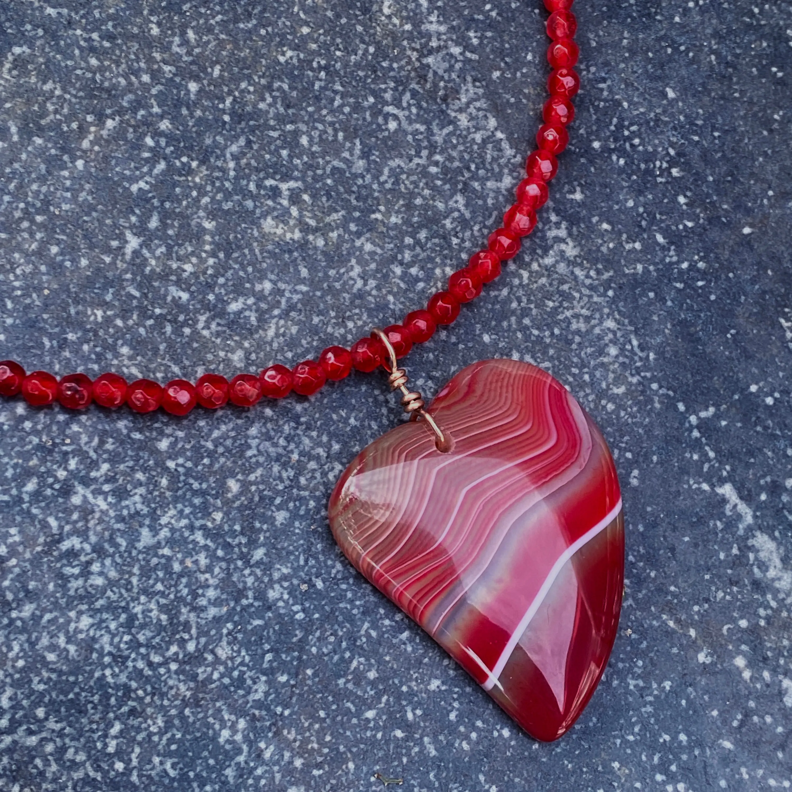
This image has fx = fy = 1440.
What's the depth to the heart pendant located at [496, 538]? roughly 7 in
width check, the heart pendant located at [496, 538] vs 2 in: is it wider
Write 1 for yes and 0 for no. 0
